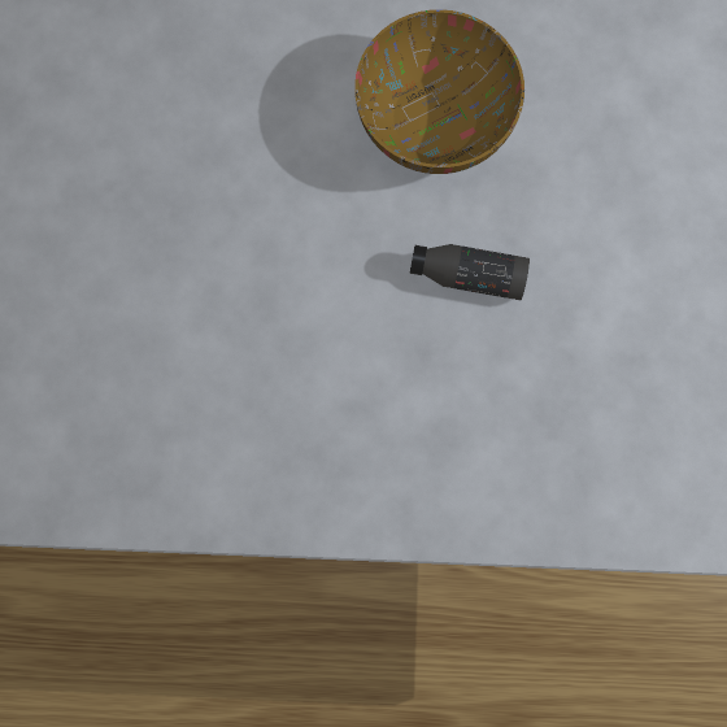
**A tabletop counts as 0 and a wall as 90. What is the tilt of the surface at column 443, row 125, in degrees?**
0 deg

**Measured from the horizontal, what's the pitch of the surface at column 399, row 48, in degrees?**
62 deg

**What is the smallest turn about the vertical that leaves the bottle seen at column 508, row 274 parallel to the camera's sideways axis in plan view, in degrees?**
11 deg

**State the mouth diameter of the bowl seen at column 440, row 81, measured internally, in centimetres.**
17 cm

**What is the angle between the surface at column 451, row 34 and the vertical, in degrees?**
22 deg

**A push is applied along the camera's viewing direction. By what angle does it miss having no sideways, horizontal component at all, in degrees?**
11 deg

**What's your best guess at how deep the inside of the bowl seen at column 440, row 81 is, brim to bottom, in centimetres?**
7 cm

